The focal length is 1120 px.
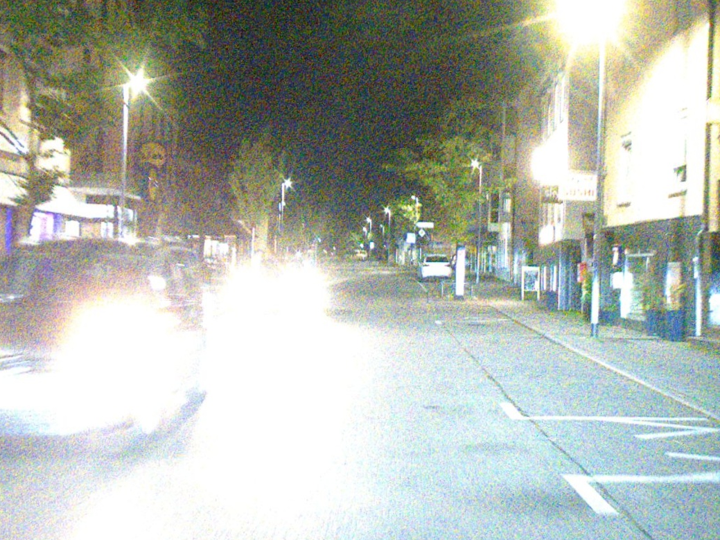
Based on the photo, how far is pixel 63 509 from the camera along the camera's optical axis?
273 inches

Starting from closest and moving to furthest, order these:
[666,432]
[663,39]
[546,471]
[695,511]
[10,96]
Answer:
[695,511] → [546,471] → [666,432] → [663,39] → [10,96]

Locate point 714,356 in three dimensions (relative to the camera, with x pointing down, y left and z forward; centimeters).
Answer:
(132, -565, 1773)

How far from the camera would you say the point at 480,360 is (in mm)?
17103

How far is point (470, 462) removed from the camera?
28.4 ft

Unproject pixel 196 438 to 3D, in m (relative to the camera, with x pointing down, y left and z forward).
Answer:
(1.38, 1.40, 9.69)

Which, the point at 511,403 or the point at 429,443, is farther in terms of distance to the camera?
the point at 511,403

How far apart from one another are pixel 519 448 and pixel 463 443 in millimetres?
487

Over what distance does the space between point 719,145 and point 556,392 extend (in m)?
8.46

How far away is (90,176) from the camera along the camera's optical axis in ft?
133

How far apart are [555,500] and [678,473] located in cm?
141

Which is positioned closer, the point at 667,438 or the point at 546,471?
the point at 546,471

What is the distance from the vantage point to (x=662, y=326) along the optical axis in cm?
2174

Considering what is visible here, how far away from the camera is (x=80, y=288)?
1113 cm

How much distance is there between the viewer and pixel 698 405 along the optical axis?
11.7 meters

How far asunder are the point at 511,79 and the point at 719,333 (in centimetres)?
3817

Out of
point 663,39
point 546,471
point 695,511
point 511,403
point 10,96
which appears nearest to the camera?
point 695,511

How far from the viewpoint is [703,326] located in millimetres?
20033

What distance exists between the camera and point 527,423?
1055 cm

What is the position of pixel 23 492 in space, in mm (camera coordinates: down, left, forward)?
(1387, 2200, 7415)

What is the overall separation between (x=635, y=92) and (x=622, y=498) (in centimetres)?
1903

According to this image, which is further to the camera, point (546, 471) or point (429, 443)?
point (429, 443)

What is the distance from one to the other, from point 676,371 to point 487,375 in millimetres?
2613
